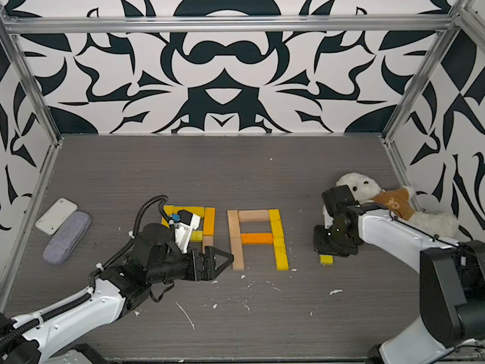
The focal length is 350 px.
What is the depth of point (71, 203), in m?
1.027
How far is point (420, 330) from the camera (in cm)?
55.2
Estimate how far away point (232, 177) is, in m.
1.131
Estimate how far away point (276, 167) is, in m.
1.177
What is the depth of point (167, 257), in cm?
71.4
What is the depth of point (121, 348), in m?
0.813
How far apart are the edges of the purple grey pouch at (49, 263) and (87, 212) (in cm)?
16.3
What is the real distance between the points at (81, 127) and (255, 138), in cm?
61.5
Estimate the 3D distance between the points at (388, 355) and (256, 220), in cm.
45.8
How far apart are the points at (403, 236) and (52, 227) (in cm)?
84.4
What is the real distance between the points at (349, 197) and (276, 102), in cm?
49.7
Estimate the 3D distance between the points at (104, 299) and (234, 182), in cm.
61.9
